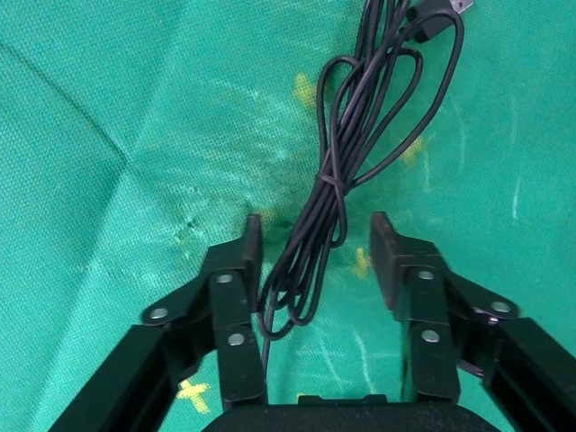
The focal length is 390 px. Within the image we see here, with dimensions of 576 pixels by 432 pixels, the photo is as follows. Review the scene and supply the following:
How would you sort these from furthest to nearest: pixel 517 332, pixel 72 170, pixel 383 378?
pixel 383 378 → pixel 72 170 → pixel 517 332

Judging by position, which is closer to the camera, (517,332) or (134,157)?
(517,332)

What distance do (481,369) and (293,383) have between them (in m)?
0.098

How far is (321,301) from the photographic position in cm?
17.7

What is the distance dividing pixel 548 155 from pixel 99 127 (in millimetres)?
201

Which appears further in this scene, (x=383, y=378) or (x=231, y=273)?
(x=383, y=378)

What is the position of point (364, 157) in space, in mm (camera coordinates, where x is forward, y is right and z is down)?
(155, 30, -23)

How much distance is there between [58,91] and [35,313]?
81 mm

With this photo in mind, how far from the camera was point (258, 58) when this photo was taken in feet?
0.478

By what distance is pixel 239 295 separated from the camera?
10.9 cm

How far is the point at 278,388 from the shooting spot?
181mm

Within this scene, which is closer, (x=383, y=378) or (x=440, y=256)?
(x=440, y=256)

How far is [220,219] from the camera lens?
15.5 centimetres

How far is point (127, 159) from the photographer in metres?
0.141

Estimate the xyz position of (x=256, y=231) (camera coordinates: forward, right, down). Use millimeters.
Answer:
(142, -12, 6)

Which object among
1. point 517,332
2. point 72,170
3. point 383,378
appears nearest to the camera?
point 517,332

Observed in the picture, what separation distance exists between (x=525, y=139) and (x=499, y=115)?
0.019m

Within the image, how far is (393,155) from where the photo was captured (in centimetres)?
15.9

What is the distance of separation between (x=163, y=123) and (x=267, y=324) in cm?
8.9

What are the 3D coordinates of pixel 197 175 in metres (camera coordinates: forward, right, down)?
(0.149, -0.034, -0.015)

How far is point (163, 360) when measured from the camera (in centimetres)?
9.7

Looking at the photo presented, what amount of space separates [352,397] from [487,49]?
174 mm

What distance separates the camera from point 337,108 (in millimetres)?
146
